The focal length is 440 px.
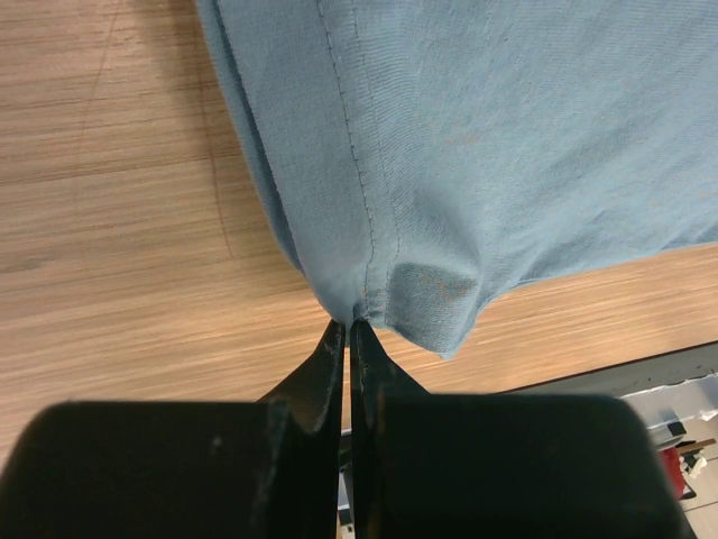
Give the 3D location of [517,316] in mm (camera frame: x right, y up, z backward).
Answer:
(80, -22, -222)

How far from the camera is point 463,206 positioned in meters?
0.132

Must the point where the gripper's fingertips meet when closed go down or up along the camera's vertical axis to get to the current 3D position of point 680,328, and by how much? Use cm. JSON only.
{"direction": "down", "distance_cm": 2.3}

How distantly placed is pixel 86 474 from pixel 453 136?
101mm

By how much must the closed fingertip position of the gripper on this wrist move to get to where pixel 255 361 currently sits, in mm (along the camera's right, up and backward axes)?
(-43, -21, -45)

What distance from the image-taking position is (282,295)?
0.508ft

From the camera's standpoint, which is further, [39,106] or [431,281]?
[431,281]

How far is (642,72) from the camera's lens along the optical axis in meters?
0.106

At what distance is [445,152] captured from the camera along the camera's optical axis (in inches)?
4.45

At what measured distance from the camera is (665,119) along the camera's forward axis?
0.122 meters

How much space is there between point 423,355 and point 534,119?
0.153m

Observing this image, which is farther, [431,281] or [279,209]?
[431,281]

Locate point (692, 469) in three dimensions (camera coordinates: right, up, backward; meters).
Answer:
(1.860, -1.106, -2.437)

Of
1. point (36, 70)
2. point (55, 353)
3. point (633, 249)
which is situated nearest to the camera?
point (36, 70)

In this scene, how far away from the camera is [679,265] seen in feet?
0.711

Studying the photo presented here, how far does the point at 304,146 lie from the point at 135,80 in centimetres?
3.6

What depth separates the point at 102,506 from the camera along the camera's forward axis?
0.029 meters

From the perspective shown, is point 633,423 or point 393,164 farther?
point 393,164

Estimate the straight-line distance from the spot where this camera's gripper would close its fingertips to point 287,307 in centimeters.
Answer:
2.7

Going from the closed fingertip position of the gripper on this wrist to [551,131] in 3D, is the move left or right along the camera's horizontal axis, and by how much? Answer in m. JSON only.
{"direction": "right", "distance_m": 0.054}

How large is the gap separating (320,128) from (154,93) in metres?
0.034

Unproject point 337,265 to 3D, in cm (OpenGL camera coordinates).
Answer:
(-0.7, 0.2, -13.3)

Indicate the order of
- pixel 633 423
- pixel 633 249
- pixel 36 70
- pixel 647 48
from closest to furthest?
pixel 633 423 → pixel 36 70 → pixel 647 48 → pixel 633 249

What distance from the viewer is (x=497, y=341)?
0.811 feet

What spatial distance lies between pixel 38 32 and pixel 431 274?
0.381 feet

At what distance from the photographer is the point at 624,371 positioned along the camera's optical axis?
1.245 feet

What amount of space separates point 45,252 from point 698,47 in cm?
16.7
